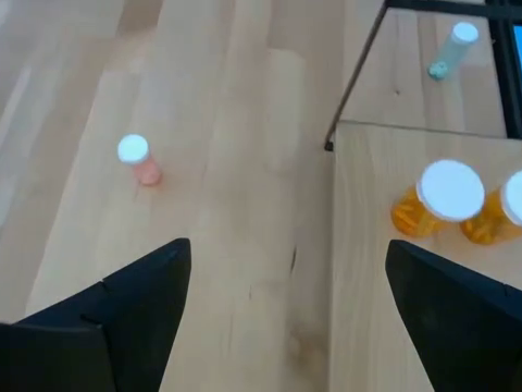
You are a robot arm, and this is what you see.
Which of the image's two halves, left or right, should you print if you want the small pinkish bottle seen at (134, 146) out of the print?
[a] left
[b] right
-> [b]
Should the operator aim the camera further left or right to push the small pinkish bottle seen at (134, 146) out of the frame sooner?
[a] right
[b] left
-> [a]
